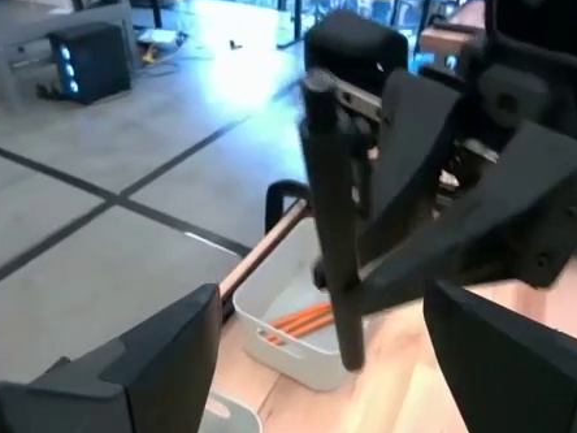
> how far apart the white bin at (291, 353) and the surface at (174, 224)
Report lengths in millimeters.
About 1698 millimeters
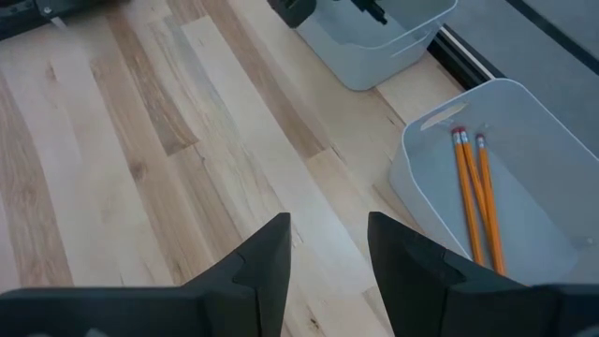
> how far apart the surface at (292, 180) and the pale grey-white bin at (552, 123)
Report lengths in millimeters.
About 251 millimeters
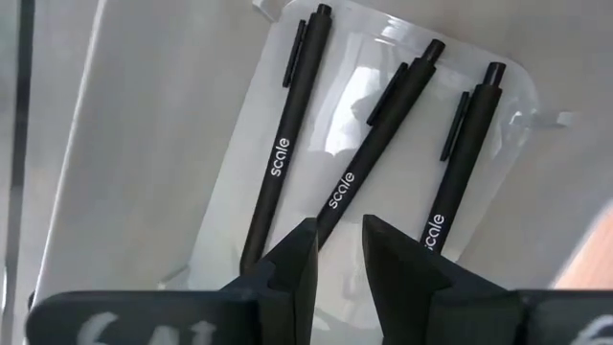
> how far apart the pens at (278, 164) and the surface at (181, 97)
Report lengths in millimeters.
About 52 millimeters
